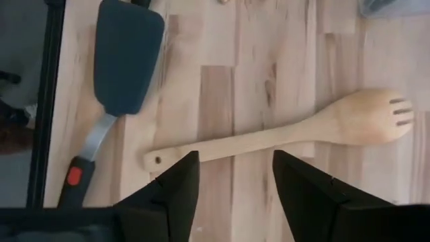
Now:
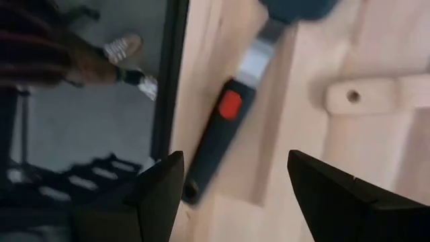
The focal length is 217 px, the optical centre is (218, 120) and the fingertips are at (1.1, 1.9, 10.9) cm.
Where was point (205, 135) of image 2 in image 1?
[61, 199]
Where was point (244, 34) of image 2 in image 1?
[91, 123]
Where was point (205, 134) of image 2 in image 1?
[61, 198]
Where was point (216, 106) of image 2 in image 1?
[66, 178]
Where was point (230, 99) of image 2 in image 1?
[73, 172]
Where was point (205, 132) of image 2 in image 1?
[61, 196]
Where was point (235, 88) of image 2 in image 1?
[78, 164]
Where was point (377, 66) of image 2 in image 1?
[170, 139]
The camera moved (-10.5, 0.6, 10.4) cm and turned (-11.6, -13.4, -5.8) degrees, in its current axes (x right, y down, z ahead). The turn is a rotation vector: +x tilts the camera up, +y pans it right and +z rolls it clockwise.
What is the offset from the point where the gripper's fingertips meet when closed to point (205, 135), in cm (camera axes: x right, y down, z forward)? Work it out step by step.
In image 1: (61, 199)
Lens distortion: small
Without the rotation = (61, 199) rotated by (11.6, 13.4, 5.8) degrees = (129, 134)
Disparity in x = 129 − 205 = -76 px
Pixels from centre = 129 − 218 = -89 px
Depth = (focal length × move right − pixels from centre × move ahead) / disparity = (217 × (-10.5) − (-89) × 10.4) / (-76) = (-2278.5 − (-925.6)) / (-76) = -1352.9 / (-76) = 17.8 cm
Right of the camera = (x − centre x) × depth / focal length = (205 − 218) × 17.8 / 217 = -1.1 cm
Down from the camera = (y − centre y) × depth / focal length = (135 − 120) × 17.8 / 217 = 1.2 cm
Offset = (right, down, depth) − fingertips = (-1.1, 1.2, 17.8) − (1.1, 1.9, 10.9) = (-2.2, -0.7, 6.9) cm
Would closing now pinch that exact spot? no
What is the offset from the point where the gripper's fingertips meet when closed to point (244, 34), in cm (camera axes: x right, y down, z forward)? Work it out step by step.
In image 1: (91, 123)
Lens distortion: small
Without the rotation = (91, 123) rotated by (11.6, 13.4, 5.8) degrees = (152, 71)
Disparity in x = 152 − 244 = -92 px
Pixels from centre = 152 − 218 = -66 px
Depth = (focal length × move right − pixels from centre × move ahead) / disparity = (217 × (-10.5) − (-66) × 10.4) / (-92) = (-2278.5 − (-686.4)) / (-92) = -1592.1 / (-92) = 17.3 cm
Right of the camera = (x − centre x) × depth / focal length = (244 − 218) × 17.3 / 217 = 2.1 cm
Down from the camera = (y − centre y) × depth / focal length = (34 − 120) × 17.3 / 217 = -6.9 cm
Offset = (right, down, depth) − fingertips = (2.1, -6.9, 17.3) − (1.1, 1.9, 10.9) = (1.0, -8.8, 6.4) cm
Would closing now pinch that exact spot? no
